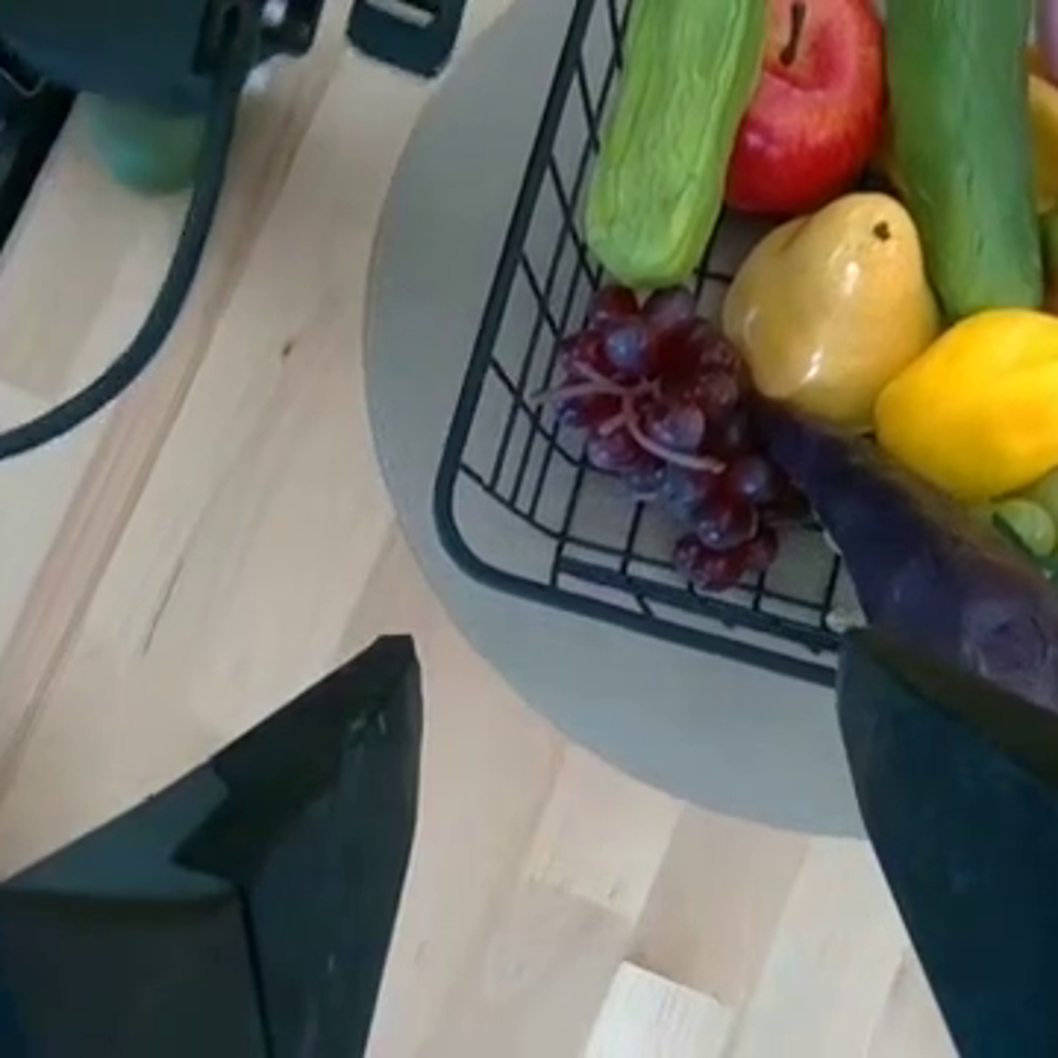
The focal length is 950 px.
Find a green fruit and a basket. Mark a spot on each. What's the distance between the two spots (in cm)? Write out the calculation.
Green fruit: at (700, 45), depth ≈ 27.0 cm
Basket: at (545, 530), depth ≈ 35.4 cm
Difference across the image ≈ 14.7 cm
Depth difference = 35.4 - 27.0 = 8.4 cm
Straight-line distance = √(difference across the image² + depth difference²) = √(14.7² + 8.4²) = 16.9 cm
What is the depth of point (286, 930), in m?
0.06
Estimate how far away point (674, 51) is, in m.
0.27
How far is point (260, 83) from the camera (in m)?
0.39
